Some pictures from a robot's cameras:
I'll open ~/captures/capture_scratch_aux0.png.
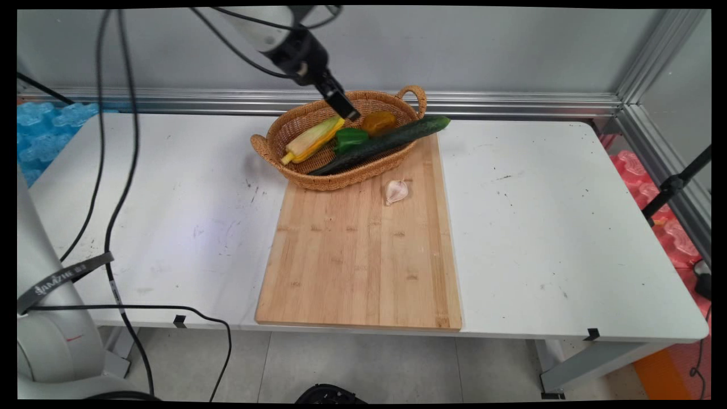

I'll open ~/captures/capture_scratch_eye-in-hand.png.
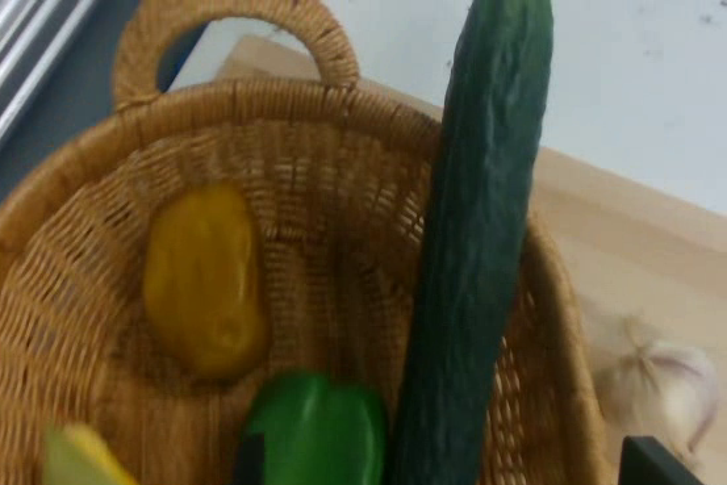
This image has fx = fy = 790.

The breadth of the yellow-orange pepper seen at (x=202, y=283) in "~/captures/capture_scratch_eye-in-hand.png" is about 5.3 cm.
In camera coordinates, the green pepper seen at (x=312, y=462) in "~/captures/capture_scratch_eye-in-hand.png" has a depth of 31.1 cm.
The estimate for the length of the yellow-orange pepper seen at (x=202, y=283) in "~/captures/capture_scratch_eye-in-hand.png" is 8.8 cm.
